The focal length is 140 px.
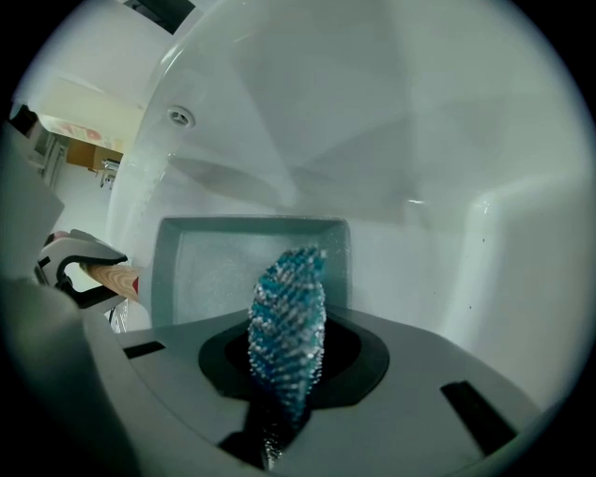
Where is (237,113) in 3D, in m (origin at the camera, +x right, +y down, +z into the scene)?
(-0.040, -0.082, 0.070)

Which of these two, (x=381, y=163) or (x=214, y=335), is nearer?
(x=214, y=335)

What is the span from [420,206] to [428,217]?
1.1 cm

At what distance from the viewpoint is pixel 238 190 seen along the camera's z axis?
6.60 inches

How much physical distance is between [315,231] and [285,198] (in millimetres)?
49

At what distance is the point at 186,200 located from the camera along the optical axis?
0.540 ft

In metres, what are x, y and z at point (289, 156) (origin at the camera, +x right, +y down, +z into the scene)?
(-0.007, -0.068, 0.107)

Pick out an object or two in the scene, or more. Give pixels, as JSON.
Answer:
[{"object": "scrubber", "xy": [287, 312]}]

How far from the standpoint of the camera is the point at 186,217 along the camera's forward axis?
0.391 feet

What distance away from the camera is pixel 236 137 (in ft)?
0.313

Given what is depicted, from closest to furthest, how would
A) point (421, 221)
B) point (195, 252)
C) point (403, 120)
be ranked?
point (403, 120), point (421, 221), point (195, 252)

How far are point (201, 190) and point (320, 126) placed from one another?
0.602 feet

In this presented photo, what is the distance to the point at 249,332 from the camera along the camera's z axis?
6.7 cm

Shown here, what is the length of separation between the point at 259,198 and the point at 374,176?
0.412 ft

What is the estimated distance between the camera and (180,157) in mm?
137

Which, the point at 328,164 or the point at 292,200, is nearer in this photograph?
the point at 328,164

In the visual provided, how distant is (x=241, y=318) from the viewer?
7.6cm

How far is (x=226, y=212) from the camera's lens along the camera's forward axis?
17.6cm
